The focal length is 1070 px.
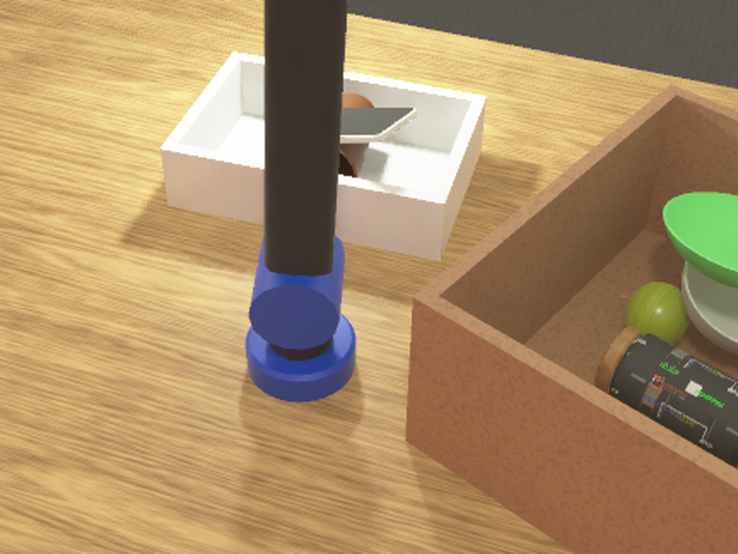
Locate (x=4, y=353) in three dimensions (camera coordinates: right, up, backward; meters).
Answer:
(-0.333, -0.069, -0.998)

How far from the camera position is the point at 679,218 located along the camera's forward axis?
964mm

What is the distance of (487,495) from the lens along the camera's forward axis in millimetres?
884

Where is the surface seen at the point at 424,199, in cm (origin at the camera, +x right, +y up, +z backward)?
(5.4, 7.6, -105.1)

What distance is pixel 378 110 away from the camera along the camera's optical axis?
3.708 ft

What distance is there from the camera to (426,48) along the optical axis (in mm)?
1404

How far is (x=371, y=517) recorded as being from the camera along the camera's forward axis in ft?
2.851

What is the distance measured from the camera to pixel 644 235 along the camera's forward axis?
3.693 ft

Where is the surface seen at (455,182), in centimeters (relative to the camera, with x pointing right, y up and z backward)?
(8.8, 9.6, -108.7)

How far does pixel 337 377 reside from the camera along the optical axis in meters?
0.949

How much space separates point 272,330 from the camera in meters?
0.904

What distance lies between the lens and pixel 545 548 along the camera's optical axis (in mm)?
849

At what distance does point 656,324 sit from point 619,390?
3.42 inches
